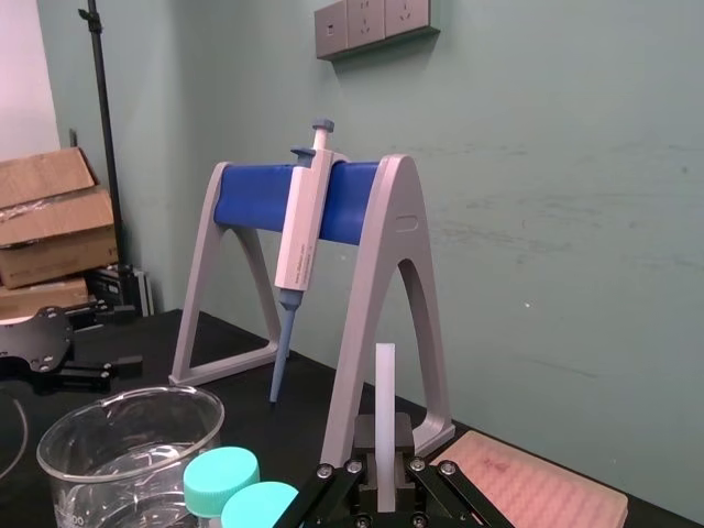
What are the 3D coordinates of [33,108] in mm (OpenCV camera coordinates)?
(-1580, -798, 2102)

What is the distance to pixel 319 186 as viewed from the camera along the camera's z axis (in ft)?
1.19

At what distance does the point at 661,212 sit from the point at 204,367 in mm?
612

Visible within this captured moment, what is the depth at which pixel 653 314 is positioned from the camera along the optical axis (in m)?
0.56

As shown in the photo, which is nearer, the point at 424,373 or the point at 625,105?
the point at 424,373

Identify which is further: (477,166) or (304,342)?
(304,342)

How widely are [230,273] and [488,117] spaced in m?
0.86

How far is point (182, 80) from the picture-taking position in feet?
4.17

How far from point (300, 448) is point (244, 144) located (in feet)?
2.91

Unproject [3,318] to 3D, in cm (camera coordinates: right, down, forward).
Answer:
(-118.7, 16.0, 144.5)

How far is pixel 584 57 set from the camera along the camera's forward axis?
1.858 feet

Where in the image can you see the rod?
[386, 402]

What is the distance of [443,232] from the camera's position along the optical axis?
0.76m

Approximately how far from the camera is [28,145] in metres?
2.11

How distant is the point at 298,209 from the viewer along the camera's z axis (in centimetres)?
35.8

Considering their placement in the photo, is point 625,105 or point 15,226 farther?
point 15,226

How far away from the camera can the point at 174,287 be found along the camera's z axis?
1550 mm

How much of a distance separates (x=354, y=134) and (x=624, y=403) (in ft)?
2.11
